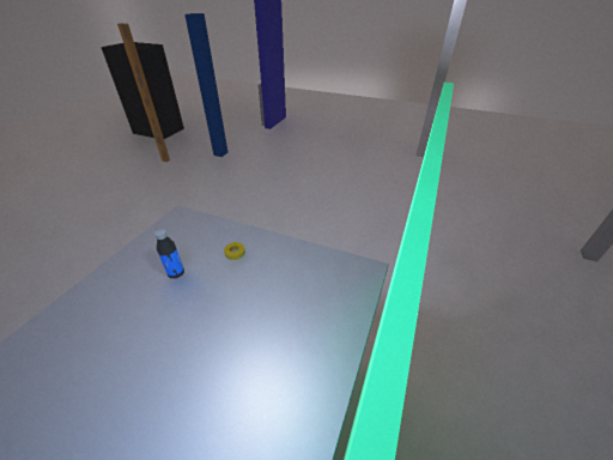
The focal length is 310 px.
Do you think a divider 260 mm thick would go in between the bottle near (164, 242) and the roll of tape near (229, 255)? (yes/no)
No
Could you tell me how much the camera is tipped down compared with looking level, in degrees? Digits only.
40
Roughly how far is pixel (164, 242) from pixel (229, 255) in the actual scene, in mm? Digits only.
205
